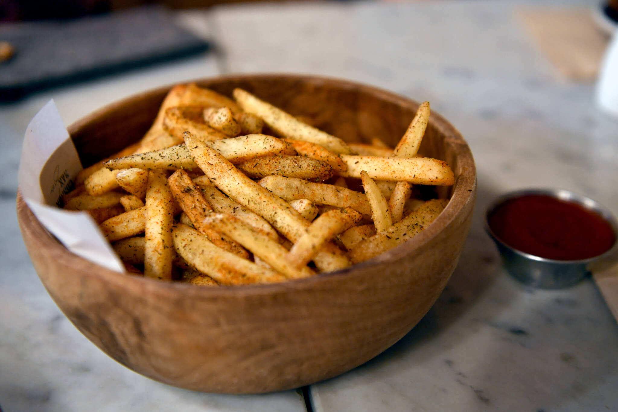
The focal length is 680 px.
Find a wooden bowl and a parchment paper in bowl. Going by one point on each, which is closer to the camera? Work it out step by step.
Wooden bowl: pixel (261, 312), depth ≈ 24.8 cm
Parchment paper in bowl: pixel (55, 182), depth ≈ 32.6 cm
Compare the depths: 24.8 < 32.6
Closer to the camera: wooden bowl
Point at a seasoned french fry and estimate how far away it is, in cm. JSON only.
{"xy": [222, 146], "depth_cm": 31.3}
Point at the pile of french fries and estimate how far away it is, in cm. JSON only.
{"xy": [255, 194], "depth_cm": 29.5}
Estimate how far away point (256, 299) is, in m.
0.24
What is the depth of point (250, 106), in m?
0.35
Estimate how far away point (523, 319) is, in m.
0.34
